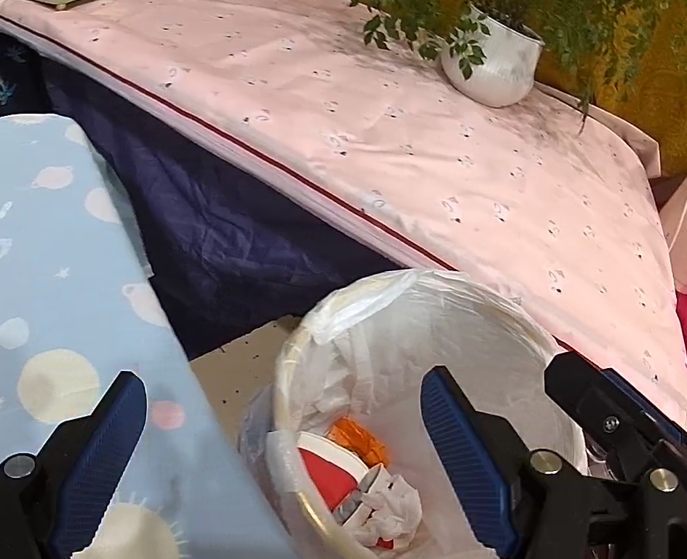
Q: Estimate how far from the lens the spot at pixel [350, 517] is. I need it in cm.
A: ~39.8 centimetres
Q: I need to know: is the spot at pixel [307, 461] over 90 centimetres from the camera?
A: no
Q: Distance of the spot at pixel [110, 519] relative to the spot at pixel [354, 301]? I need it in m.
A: ~0.219 metres
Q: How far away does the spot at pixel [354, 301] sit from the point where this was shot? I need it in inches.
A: ~12.9 inches
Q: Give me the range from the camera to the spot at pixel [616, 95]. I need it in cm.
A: ~73.1 centimetres
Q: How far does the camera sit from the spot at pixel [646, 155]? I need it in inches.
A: ~29.3 inches
